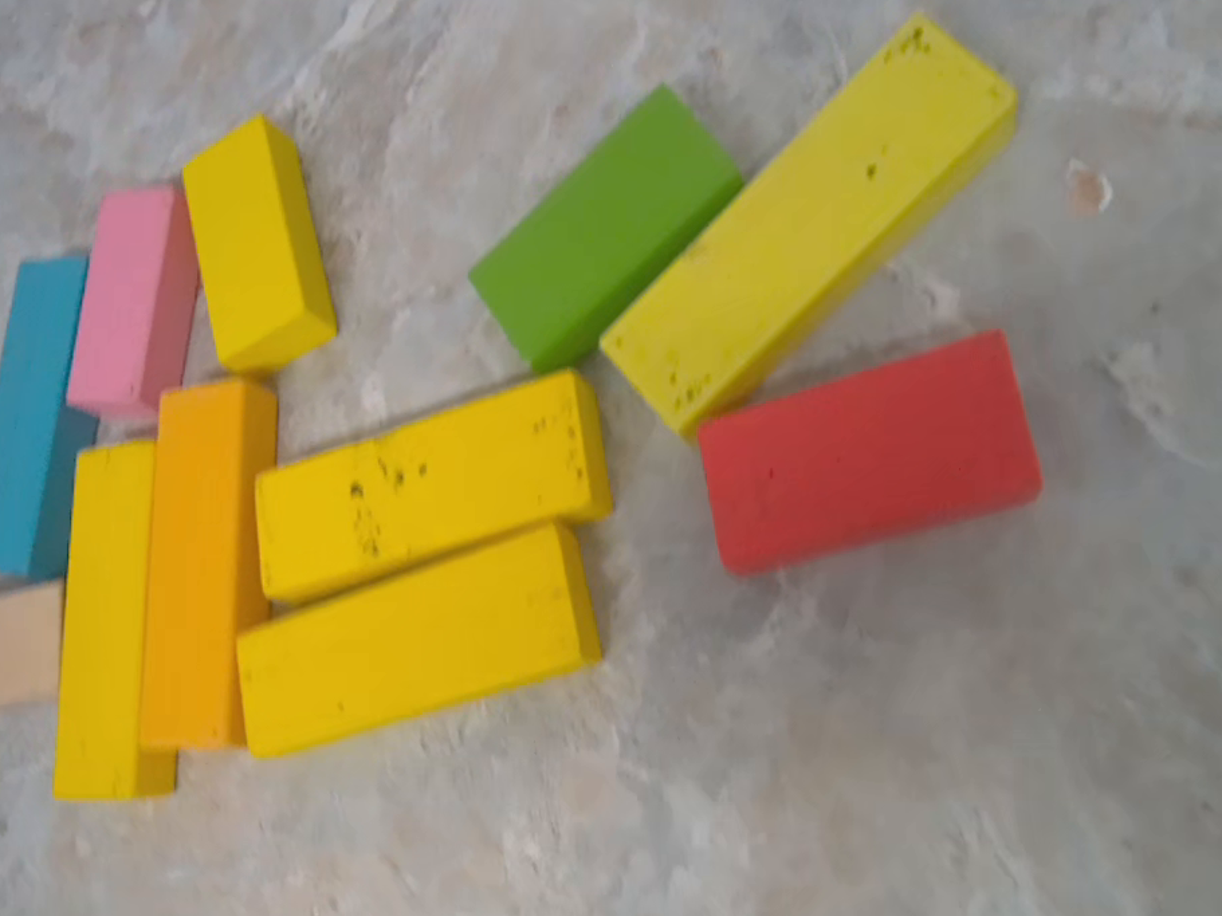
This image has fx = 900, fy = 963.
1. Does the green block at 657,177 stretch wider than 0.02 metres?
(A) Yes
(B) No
(A)
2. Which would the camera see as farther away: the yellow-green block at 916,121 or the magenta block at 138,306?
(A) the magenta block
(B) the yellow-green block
(A)
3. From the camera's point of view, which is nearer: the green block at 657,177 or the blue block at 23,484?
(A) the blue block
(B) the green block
(B)
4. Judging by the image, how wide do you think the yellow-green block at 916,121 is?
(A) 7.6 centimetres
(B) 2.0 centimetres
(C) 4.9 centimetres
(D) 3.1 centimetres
(D)
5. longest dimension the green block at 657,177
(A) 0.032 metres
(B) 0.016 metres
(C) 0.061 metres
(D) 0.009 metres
(C)
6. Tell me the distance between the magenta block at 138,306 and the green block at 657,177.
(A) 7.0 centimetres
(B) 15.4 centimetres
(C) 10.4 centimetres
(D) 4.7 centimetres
(B)
